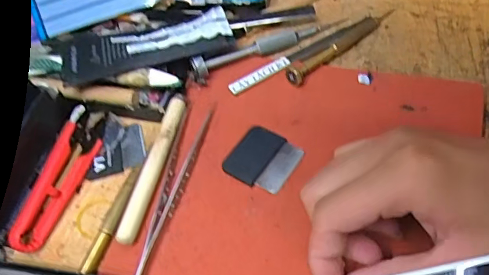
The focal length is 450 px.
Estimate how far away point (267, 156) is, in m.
0.284
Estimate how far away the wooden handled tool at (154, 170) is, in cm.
28.3
